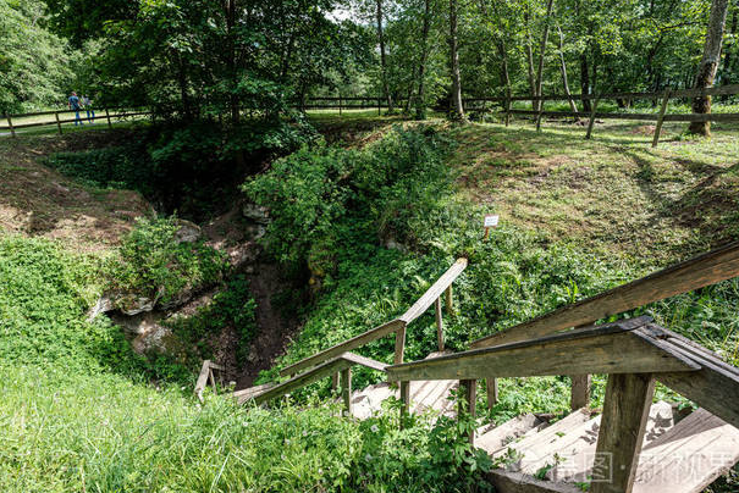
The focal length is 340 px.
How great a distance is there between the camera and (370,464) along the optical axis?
2350 millimetres

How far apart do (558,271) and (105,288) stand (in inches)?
376

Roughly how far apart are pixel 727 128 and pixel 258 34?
579 inches

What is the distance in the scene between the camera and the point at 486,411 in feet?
10.3

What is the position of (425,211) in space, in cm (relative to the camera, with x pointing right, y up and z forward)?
(128, 83, 805)

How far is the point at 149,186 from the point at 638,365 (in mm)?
15164

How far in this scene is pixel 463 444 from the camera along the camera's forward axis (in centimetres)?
218

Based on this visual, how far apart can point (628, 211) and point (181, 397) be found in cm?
890

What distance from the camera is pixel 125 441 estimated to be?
2.50 meters

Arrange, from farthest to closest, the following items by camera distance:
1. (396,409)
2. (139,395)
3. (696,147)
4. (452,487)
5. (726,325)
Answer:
1. (696,147)
2. (139,395)
3. (726,325)
4. (396,409)
5. (452,487)

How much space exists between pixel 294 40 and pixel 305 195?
25.5 ft

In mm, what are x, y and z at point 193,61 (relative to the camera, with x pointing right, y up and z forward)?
(-5160, 5425, 9454)

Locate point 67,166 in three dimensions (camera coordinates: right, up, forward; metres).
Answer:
(-11.12, 2.96, 11.75)

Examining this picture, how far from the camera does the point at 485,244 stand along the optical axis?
6787 millimetres

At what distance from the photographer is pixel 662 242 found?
234 inches

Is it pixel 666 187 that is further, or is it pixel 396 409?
pixel 666 187

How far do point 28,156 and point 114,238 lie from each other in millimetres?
6698

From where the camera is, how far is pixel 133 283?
801 cm

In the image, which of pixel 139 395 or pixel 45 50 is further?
pixel 45 50

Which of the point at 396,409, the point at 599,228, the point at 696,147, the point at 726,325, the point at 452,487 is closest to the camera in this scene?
the point at 452,487

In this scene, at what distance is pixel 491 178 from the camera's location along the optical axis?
363 inches

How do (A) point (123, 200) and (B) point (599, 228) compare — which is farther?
(A) point (123, 200)

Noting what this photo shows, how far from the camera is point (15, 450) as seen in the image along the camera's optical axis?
89.8 inches
